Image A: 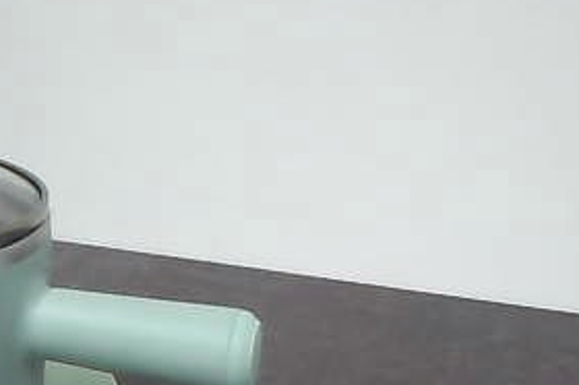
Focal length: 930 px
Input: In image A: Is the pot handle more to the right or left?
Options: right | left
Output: left
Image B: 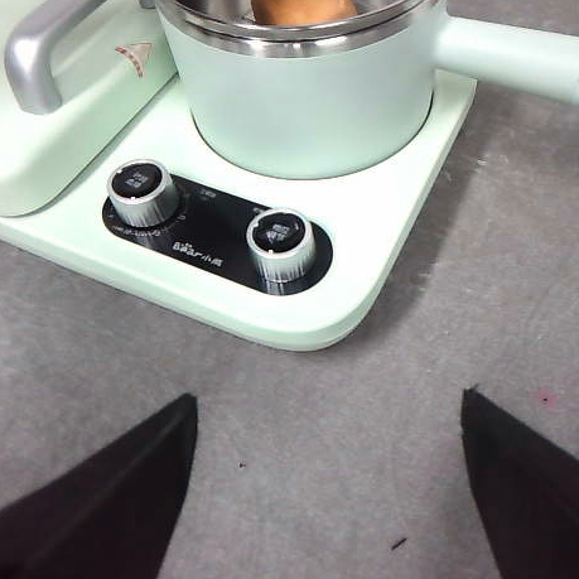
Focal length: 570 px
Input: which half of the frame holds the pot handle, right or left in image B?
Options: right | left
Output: right
